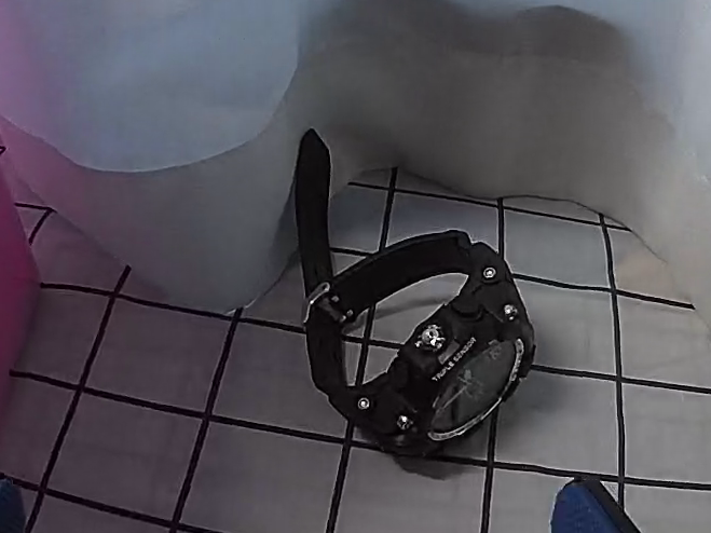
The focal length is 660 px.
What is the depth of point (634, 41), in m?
0.200
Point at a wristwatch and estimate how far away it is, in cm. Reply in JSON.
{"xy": [420, 356], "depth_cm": 17.0}
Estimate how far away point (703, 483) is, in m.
0.193
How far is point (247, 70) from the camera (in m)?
0.181
